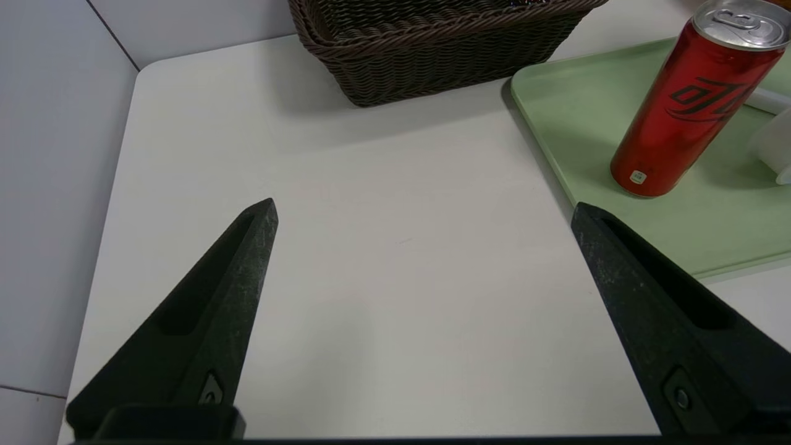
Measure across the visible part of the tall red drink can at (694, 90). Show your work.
True size ≈ 5.8 cm
Edges: (663, 64), (729, 119)
Size in the image = √((729 − 663)² + (119 − 64)²) = 86 px
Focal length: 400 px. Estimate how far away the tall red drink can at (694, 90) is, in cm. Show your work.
Depth = focal length × true size ÷ size in the image = 400 × 5.8 ÷ 86 = 27.0 cm
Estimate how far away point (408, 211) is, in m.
0.363
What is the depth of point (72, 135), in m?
0.380
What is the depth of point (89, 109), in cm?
41.2
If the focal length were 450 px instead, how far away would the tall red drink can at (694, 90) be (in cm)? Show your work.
Depth = focal length × true size ÷ size in the image = 450 × 5.8 ÷ 86 = 30.3 cm
